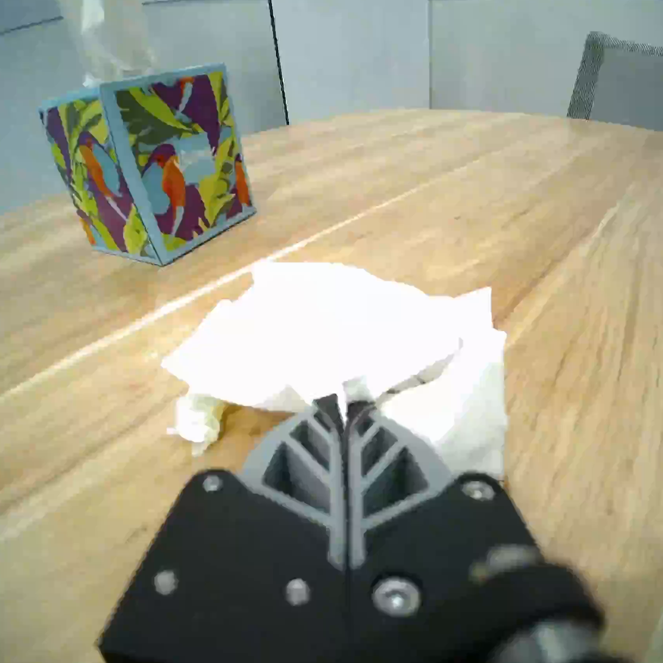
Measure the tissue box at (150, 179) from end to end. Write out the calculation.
True size ≈ 12.8 cm
Edges: (130, 79), (168, 262)
Size in pixels = √((168 - 130)² + (262 - 79)²) = 187 px
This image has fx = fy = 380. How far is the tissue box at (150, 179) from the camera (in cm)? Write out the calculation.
Depth = focal length · true size / size in pixels = 380 · 12.8 / 187 = 26.0 cm
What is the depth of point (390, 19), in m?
2.087
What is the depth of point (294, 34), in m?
1.747
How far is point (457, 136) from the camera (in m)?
0.570
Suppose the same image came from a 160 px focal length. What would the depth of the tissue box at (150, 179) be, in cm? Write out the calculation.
Depth = focal length · true size / size in pixels = 160 · 12.8 / 187 = 11.0 cm
